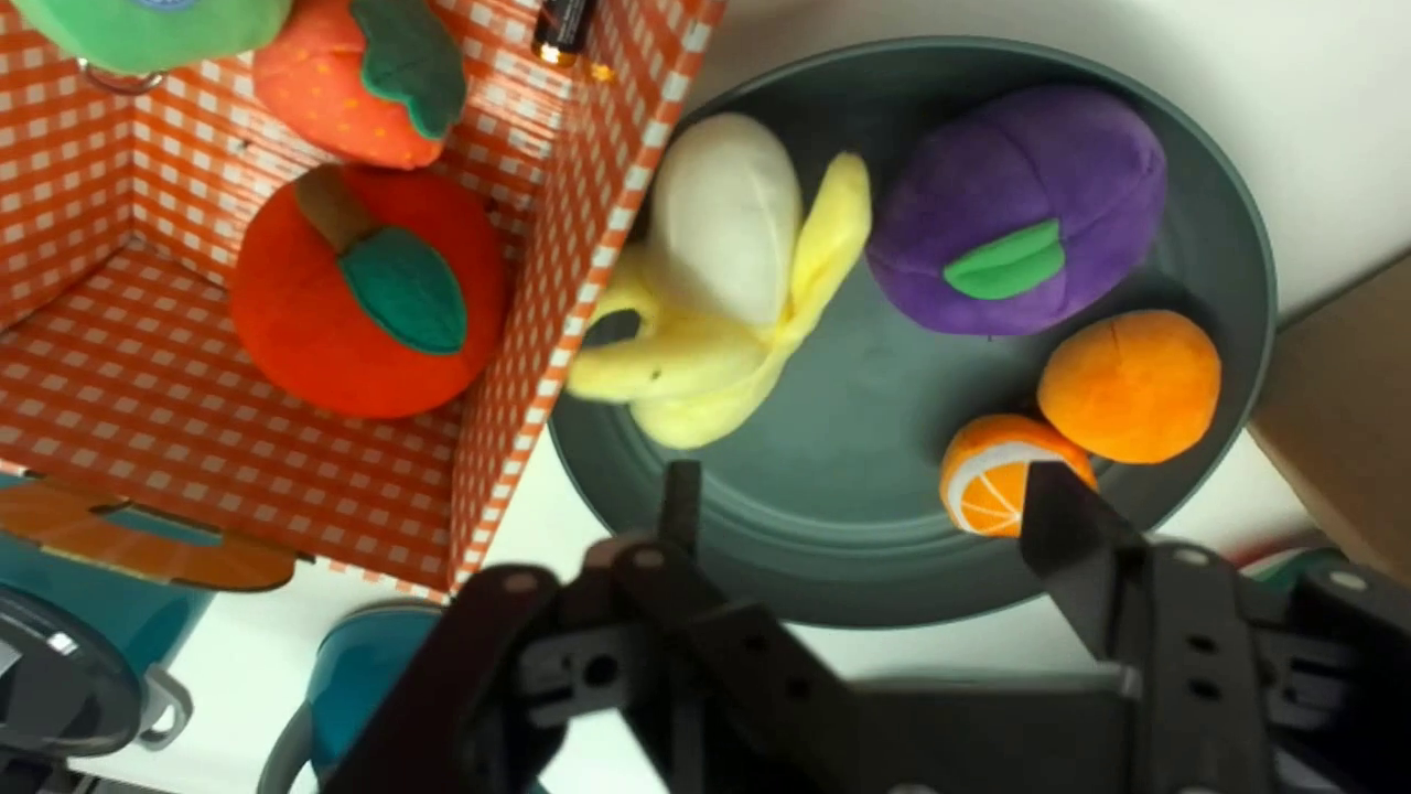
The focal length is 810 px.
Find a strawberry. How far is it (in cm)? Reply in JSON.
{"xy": [353, 82], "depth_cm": 20.8}
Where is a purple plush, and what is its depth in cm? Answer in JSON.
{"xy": [1021, 208], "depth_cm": 21.4}
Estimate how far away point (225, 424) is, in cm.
26.4
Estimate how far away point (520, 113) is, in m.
0.262
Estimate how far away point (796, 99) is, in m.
0.243
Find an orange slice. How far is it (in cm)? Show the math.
Pixel: (1003, 473)
Edges: (946, 509), (1062, 435)
Size in the image = sqrt((1062 - 946)**2 + (509 - 435)**2) = 138 px
Real size ~ 5.2 cm
Distance = focal length * real size / size in the image = 810 * 5.2 / 138 = 30.5 cm
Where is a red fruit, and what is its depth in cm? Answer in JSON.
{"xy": [368, 292], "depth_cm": 22.1}
